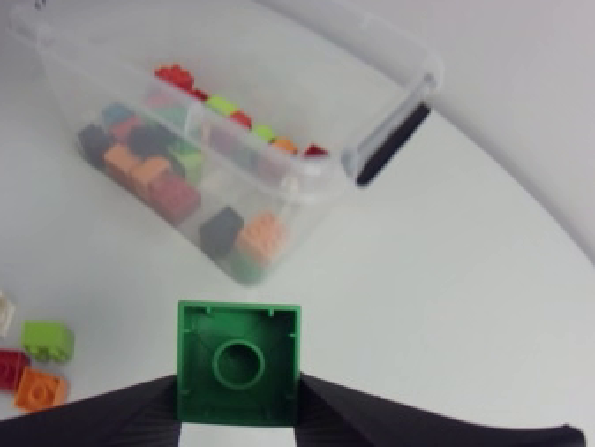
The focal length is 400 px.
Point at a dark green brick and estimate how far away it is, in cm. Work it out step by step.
Position in the image: (239, 364)
Edge pixels: (177, 364), (299, 364)
Apparent size = 299 - 177 = 122 px
Physical size ~ 3.0 cm
Depth = focal length * physical size / apparent size = 400 * 3.0 / 122 = 9.8 cm
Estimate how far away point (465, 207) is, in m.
0.397
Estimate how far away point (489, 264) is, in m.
0.365
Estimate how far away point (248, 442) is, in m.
0.271
